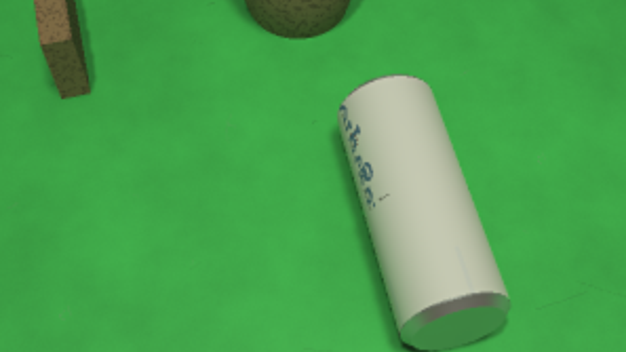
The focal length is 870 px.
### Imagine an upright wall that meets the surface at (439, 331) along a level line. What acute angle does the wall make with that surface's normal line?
90°

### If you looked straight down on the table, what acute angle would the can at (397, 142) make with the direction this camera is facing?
12°

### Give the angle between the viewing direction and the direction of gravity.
33°

